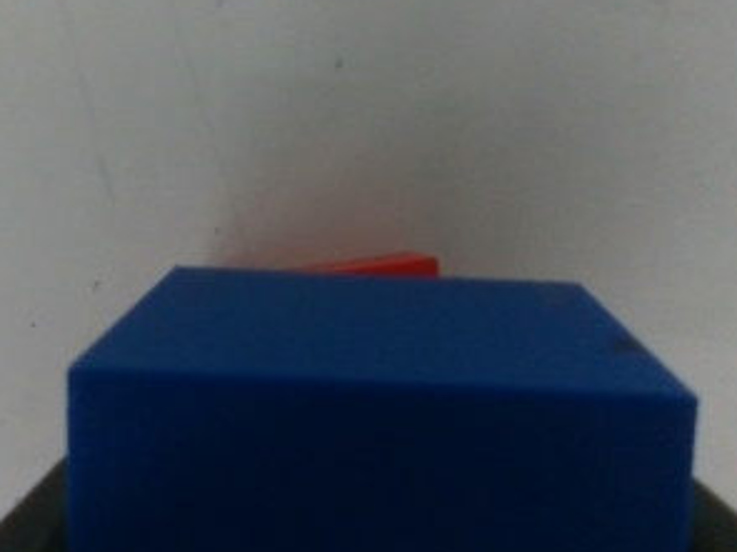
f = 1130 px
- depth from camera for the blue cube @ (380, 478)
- 11.1 centimetres
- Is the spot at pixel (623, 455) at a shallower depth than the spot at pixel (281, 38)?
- Yes
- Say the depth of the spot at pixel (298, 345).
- 13.1 centimetres
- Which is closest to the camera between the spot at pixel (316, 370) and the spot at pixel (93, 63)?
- The spot at pixel (316, 370)
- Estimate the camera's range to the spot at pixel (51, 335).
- 23.9 centimetres
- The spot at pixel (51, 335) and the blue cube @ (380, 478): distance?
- 14.6 centimetres
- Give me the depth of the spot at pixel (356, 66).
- 24.6 centimetres
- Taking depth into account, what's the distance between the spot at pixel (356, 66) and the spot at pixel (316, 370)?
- 14.4 centimetres
